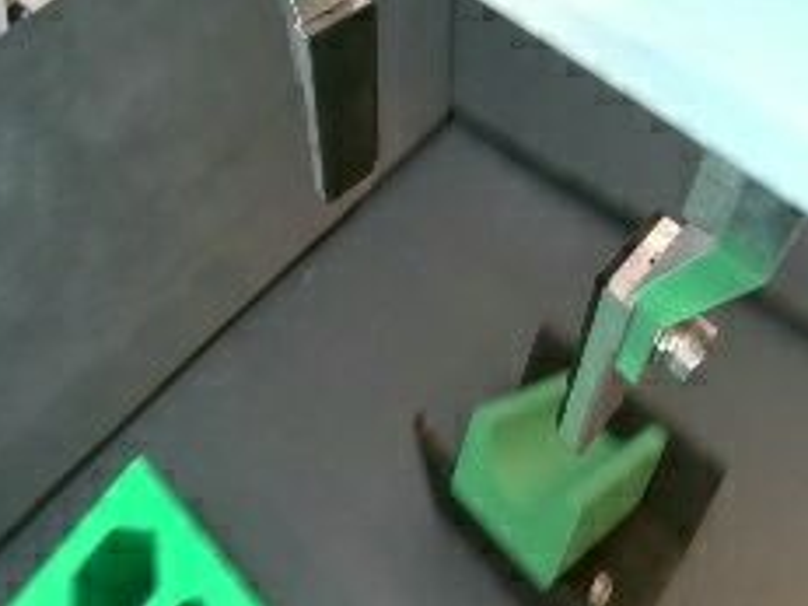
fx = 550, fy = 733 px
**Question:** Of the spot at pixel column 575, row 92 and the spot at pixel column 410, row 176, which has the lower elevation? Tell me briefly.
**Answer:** It's the spot at pixel column 410, row 176.

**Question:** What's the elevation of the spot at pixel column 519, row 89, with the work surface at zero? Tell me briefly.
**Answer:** It's 3.3 cm up.

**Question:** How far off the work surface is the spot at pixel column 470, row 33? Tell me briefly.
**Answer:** Its height is 4.7 cm.

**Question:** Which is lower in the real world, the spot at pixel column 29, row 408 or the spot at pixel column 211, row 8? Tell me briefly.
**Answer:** It's the spot at pixel column 29, row 408.

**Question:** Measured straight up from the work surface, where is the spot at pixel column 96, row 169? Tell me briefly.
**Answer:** It's 9.8 cm up.

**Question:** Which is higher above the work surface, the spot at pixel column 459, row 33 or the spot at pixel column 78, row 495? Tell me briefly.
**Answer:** The spot at pixel column 459, row 33 is higher.

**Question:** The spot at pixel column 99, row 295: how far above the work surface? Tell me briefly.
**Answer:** Its height is 5.6 cm.

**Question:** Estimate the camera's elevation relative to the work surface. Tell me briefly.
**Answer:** The camera is at 30.2 cm.

